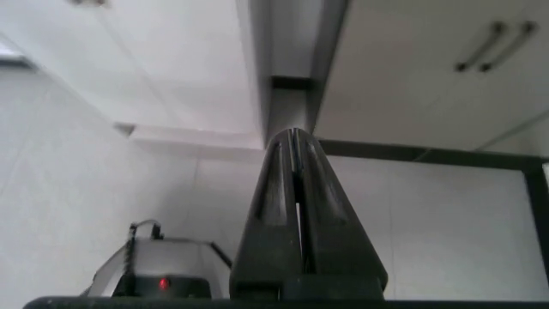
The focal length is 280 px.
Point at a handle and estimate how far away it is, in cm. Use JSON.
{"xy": [498, 28], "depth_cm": 52.9}
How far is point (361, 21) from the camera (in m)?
0.52
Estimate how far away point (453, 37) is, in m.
0.56
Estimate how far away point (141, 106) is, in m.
0.86
